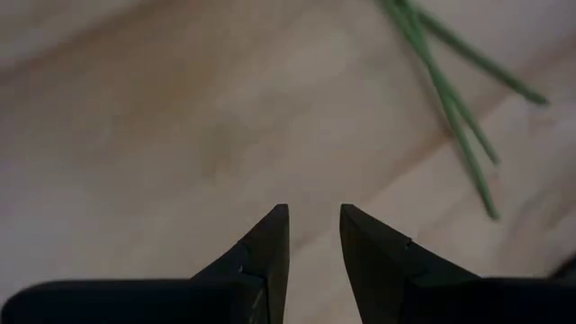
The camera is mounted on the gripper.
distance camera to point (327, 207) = 17.1 centimetres.
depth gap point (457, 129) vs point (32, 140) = 7.6 centimetres.
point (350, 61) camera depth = 15.1 centimetres.
